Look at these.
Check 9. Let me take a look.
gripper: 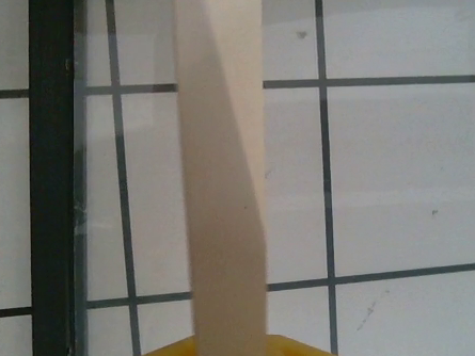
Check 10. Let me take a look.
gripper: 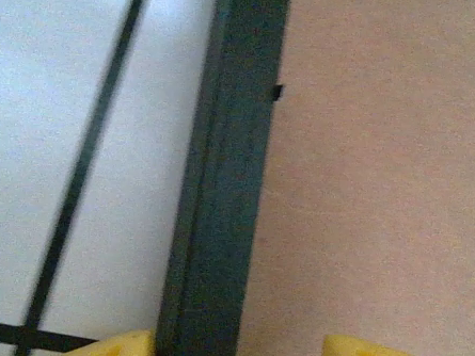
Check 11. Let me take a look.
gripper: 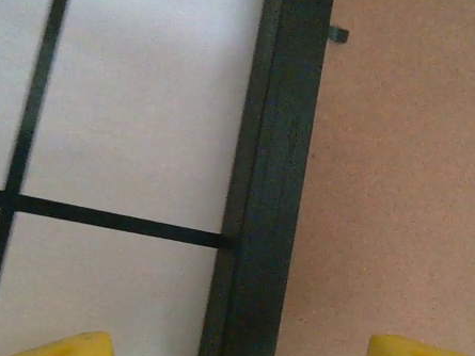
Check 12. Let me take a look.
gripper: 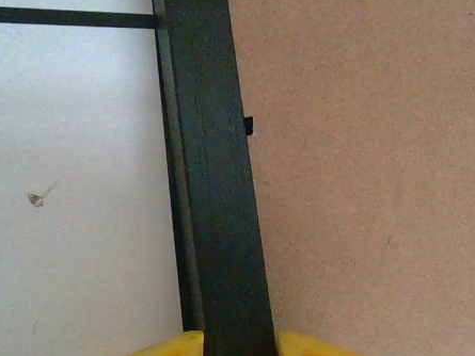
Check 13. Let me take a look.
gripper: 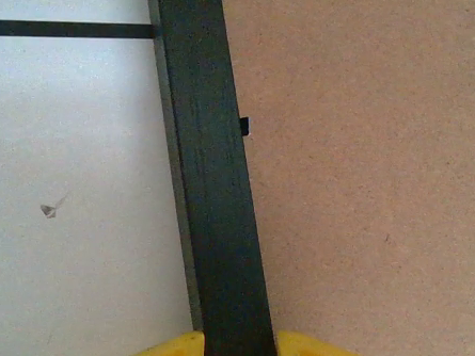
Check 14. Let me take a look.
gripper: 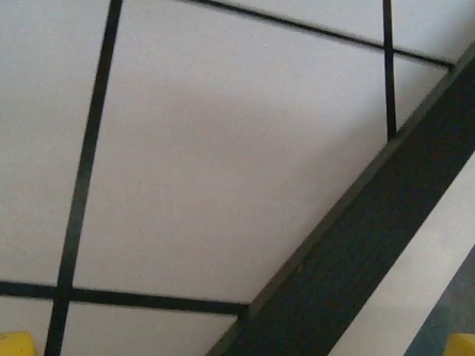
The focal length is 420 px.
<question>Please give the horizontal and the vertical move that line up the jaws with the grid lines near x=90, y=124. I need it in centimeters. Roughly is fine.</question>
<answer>4 left, then 4 up</answer>
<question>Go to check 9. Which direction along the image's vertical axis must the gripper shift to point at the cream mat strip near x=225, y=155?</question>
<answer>up</answer>
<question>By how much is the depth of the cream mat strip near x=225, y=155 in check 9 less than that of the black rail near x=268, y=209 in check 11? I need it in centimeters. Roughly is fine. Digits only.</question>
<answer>5</answer>
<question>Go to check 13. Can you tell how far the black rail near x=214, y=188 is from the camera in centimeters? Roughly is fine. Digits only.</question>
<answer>9</answer>
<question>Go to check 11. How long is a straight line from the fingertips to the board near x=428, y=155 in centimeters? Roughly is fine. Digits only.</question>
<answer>10</answer>
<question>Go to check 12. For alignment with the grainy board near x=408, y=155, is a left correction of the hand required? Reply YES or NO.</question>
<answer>NO</answer>
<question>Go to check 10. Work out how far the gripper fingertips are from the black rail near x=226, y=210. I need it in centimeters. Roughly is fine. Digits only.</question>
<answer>3</answer>
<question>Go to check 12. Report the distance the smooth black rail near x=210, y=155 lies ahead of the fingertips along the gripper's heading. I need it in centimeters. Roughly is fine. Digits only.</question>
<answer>2</answer>
